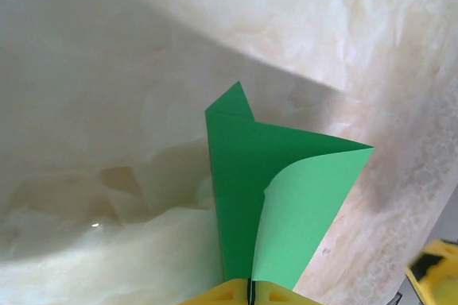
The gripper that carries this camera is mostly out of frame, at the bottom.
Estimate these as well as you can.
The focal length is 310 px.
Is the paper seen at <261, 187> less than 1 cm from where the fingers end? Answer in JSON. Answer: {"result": false}
